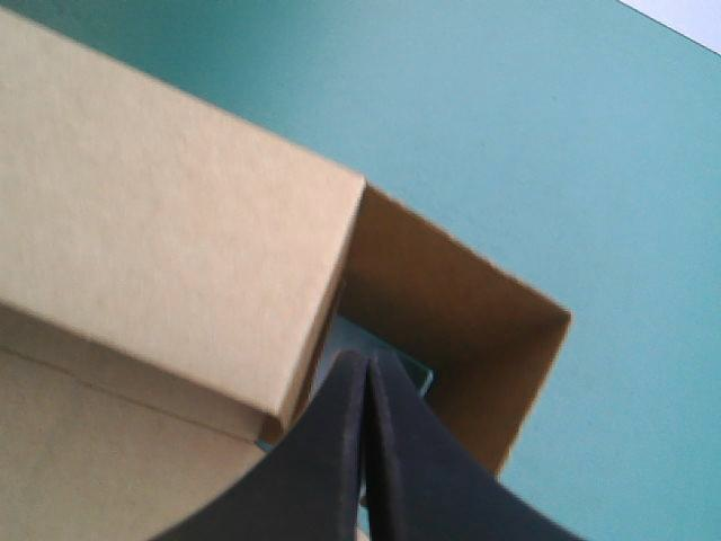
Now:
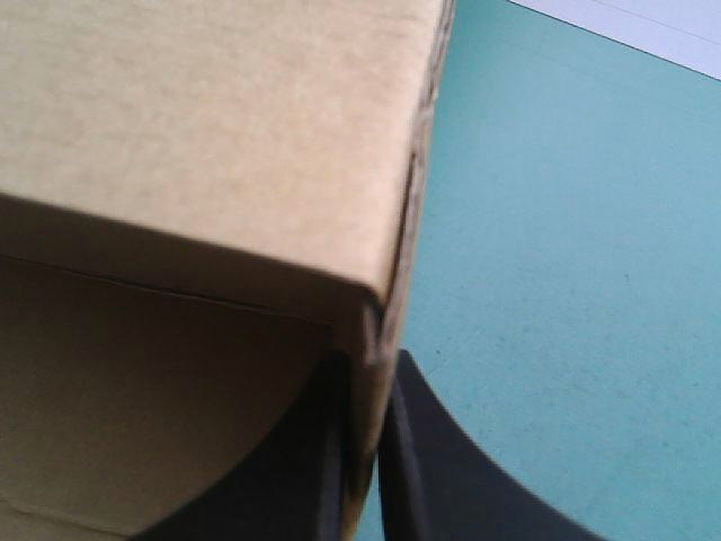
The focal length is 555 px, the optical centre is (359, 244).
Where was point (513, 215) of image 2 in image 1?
[420, 106]
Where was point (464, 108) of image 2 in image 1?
[387, 16]
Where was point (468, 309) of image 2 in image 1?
[389, 176]
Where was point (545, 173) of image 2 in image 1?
[444, 71]
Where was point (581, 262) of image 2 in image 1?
[463, 139]
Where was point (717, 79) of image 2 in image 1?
out of view
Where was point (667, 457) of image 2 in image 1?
[498, 256]
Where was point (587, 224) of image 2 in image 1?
[469, 111]
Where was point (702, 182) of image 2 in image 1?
[551, 72]
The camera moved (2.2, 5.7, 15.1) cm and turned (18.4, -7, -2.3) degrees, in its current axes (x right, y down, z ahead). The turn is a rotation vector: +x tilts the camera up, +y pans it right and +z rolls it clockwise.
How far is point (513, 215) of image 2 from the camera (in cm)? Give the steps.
Match in image 1: (420, 106)
Lens distortion: small
Without the rotation = (420, 106) rotated by (-18.4, 7, 2.3) degrees = (490, 290)
Disparity in y = 290 - 215 = 75 px
Pixels from centre = 290 - 244 = 46 px
Depth = (focal length · move down - pixels from centre · move ahead) / disparity = (555 · 5.7 - 46 · 15.1) / 75 = (3163.5 - 694.6) / 75 = 2468.9 / 75 = 32.9 cm
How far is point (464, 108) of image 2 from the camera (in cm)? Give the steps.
Match in image 1: (387, 16)
Lens distortion: small
Without the rotation = (387, 16) rotated by (-18.4, 7, 2.3) degrees = (457, 207)
Disparity in y = 207 - 108 = 99 px
Pixels from centre = 207 - 244 = -37 px
Depth = (focal length · move down - pixels from centre · move ahead) / disparity = (555 · 5.7 - (-37) · 15.1) / 99 = (3163.5 - (-558.7)) / 99 = 3722.2 / 99 = 37.6 cm
